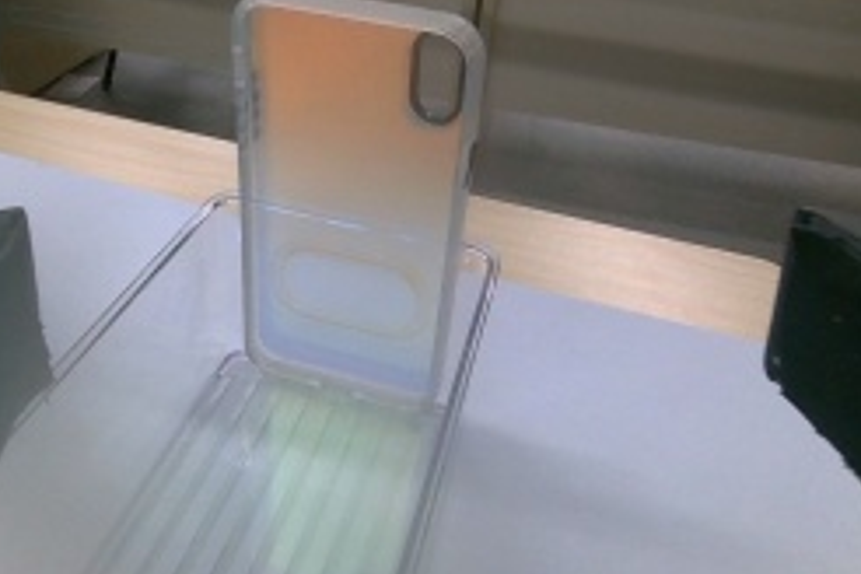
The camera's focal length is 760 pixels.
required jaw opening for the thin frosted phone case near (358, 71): 2.8 inches.
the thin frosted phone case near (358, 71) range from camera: 8.5 inches.
